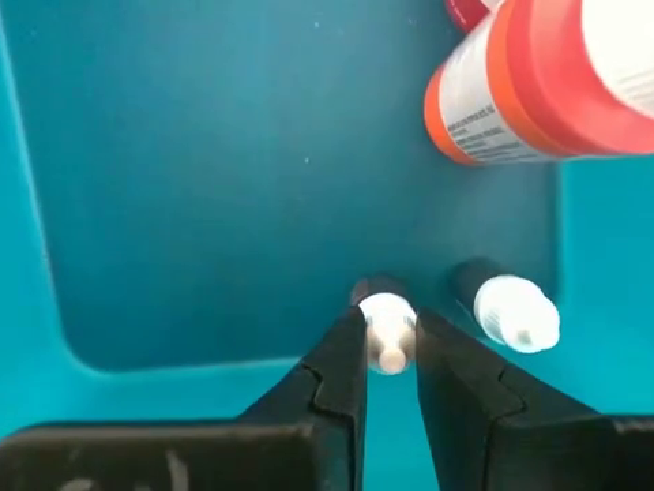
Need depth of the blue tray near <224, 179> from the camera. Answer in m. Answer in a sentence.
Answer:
The blue tray near <224, 179> lies at roughly 0.139m from the camera.
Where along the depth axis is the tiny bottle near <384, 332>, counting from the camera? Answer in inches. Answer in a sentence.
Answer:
In this image, the depth of the tiny bottle near <384, 332> is roughly 3.9in.
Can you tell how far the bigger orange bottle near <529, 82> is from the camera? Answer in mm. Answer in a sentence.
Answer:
The bigger orange bottle near <529, 82> has a depth from the camera of 63mm.
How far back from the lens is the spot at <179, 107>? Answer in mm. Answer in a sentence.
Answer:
Relative to the camera, the spot at <179, 107> sits at a depth of 135mm.
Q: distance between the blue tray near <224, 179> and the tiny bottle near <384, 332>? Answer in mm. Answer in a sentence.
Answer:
The 3D distance between the blue tray near <224, 179> and the tiny bottle near <384, 332> comes to 72mm.
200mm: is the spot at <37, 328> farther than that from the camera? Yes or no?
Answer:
No
